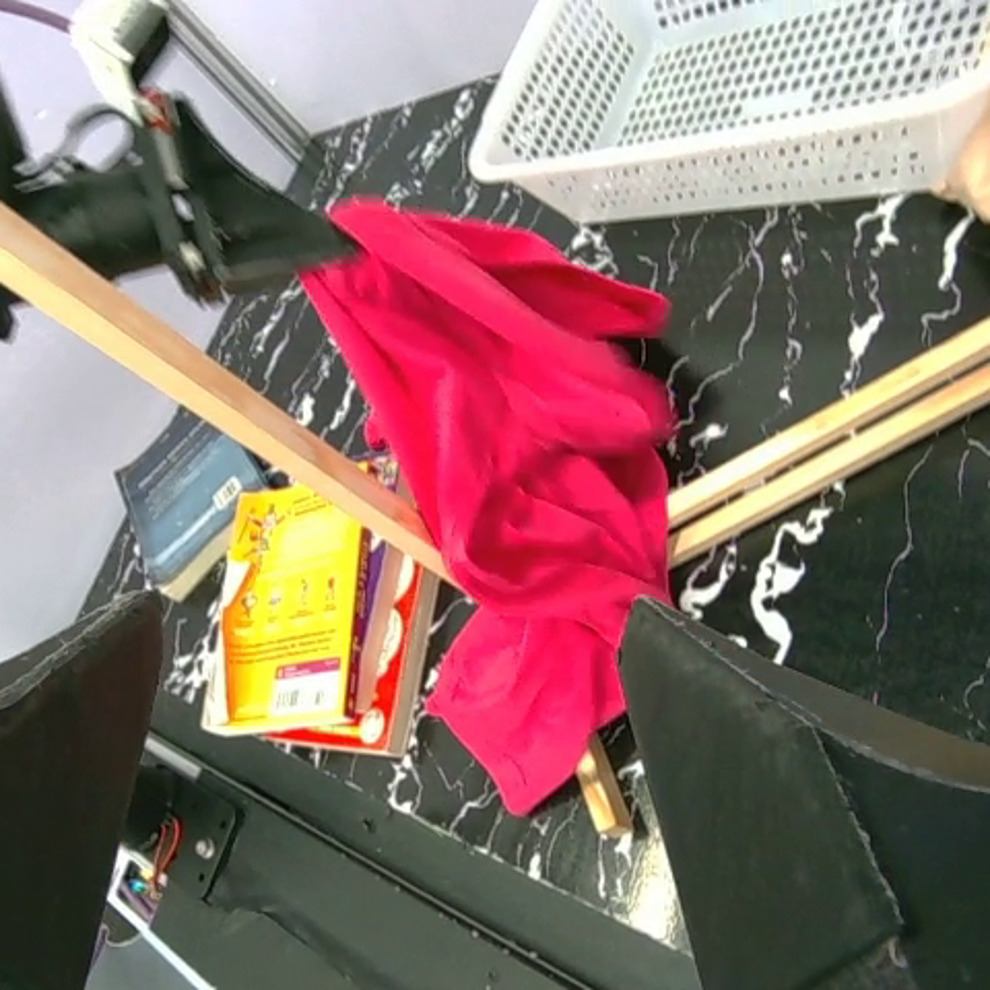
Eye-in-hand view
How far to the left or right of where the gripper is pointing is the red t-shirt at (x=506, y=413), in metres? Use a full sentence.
To line the gripper up with the red t-shirt at (x=506, y=413), it needs to move 0.067 metres to the right.
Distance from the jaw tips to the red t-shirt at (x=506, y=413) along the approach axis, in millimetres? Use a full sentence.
Counting only the direction the gripper points, the red t-shirt at (x=506, y=413) is ahead of the jaw tips by 249 millimetres.
